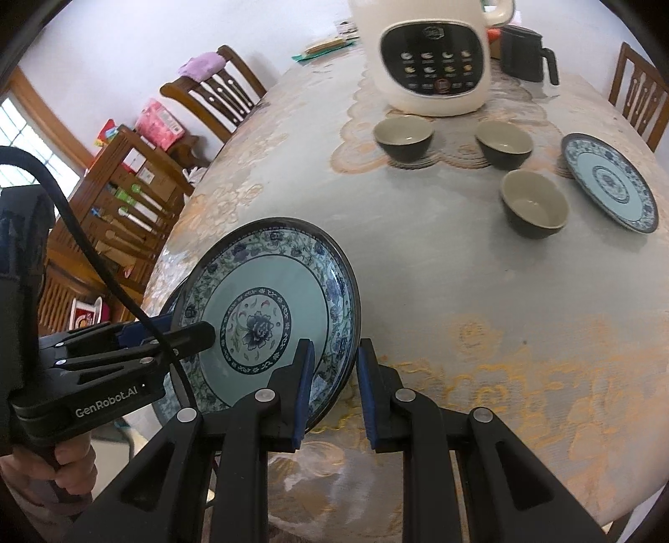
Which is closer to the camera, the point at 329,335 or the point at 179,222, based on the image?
the point at 329,335

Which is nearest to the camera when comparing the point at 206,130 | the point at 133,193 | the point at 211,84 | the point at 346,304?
the point at 346,304

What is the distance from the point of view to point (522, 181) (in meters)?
0.152

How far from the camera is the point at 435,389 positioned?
0.141 m

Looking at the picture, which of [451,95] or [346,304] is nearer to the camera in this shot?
[346,304]

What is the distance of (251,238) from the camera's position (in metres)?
0.174

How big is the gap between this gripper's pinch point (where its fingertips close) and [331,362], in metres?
0.007

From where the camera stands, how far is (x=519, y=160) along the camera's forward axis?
16.4cm

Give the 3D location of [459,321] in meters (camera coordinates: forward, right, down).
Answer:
(0.154, 0.082, 0.027)

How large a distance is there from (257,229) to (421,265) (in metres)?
0.121

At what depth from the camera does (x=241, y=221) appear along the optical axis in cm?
27.4

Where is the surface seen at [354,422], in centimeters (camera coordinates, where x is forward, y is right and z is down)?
(14.8, 1.3, 9.2)

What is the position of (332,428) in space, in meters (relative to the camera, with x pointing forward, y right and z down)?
(0.150, -0.002, 0.098)

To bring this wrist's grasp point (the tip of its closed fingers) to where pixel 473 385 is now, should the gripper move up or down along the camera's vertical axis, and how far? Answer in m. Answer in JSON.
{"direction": "down", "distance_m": 0.029}

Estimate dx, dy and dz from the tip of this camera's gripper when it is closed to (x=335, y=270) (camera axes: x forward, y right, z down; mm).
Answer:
(14, -1, -42)

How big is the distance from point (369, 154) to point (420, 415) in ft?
0.850

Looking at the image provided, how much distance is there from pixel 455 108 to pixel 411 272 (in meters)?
0.217

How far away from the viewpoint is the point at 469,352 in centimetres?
14.3

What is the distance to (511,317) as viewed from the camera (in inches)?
5.57

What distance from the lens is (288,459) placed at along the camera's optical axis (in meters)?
0.147

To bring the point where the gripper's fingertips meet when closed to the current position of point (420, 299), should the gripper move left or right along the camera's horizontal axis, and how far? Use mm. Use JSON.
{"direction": "right", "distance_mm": 57}

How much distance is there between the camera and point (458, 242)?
7.02 inches

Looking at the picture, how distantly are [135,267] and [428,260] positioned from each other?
158.4cm

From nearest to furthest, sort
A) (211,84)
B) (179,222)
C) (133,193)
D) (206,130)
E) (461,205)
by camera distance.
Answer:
1. (461,205)
2. (179,222)
3. (133,193)
4. (211,84)
5. (206,130)

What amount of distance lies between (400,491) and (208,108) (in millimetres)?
1076

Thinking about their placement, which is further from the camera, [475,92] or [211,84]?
[211,84]

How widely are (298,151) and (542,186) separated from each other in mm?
281
